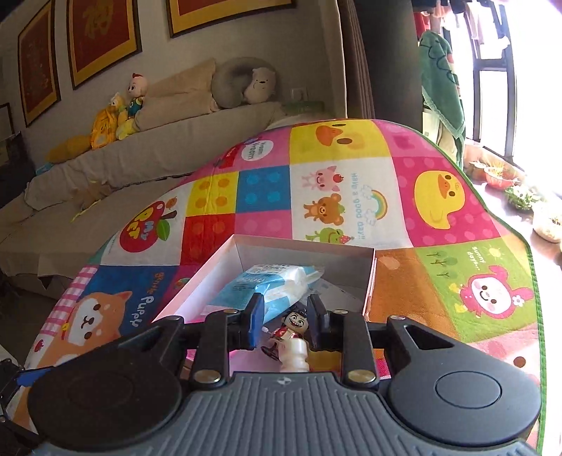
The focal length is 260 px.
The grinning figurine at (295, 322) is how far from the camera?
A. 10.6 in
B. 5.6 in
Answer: A. 10.6 in
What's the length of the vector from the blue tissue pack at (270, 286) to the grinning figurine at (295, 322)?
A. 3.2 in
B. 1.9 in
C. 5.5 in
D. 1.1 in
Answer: B. 1.9 in
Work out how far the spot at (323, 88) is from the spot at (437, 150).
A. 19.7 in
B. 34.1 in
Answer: B. 34.1 in
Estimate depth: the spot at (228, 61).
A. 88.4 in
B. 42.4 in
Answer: B. 42.4 in
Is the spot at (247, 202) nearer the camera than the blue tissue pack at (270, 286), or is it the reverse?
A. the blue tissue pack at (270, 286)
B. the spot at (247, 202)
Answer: A. the blue tissue pack at (270, 286)
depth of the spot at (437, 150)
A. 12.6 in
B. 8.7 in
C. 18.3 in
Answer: C. 18.3 in
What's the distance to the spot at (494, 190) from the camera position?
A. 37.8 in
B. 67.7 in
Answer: B. 67.7 in
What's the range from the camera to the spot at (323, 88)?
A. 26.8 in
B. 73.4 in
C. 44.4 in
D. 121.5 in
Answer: C. 44.4 in
